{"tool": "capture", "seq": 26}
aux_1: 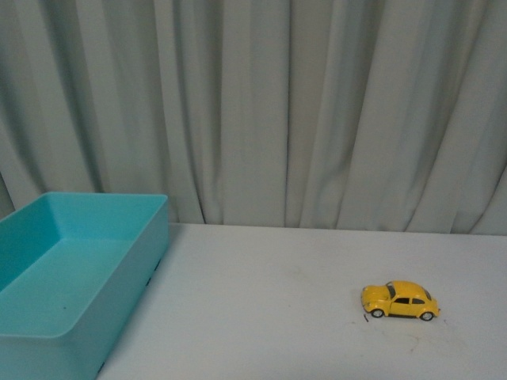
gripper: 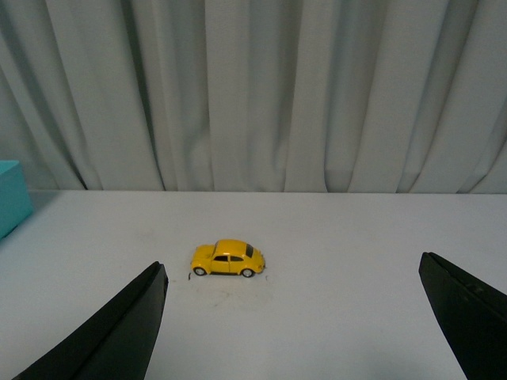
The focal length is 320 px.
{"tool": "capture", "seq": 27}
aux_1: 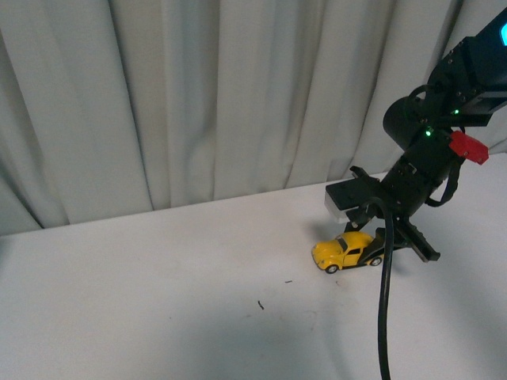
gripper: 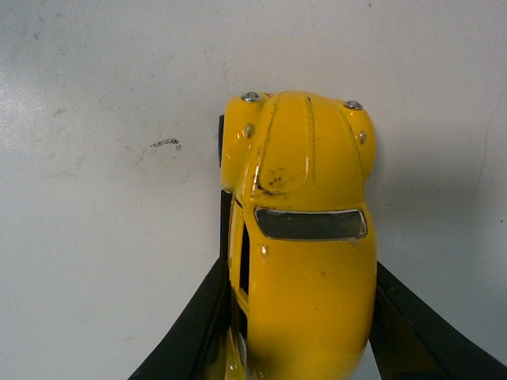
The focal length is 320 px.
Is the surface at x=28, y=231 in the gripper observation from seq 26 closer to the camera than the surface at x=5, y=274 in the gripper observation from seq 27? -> no
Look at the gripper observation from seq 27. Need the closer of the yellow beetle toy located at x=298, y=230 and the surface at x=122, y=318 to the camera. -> yellow beetle toy located at x=298, y=230
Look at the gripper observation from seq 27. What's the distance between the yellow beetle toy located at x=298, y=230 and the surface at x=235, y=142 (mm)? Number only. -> 30
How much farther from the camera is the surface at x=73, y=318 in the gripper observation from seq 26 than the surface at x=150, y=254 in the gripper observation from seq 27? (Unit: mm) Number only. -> 284
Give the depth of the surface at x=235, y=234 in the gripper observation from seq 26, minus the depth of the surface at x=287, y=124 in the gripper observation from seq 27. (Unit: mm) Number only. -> 465
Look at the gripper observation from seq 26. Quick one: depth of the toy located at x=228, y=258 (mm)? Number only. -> 420
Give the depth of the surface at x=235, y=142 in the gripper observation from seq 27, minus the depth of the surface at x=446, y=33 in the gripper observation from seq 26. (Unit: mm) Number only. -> -411
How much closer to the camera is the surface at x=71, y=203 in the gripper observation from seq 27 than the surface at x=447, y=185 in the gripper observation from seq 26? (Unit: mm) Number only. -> 515
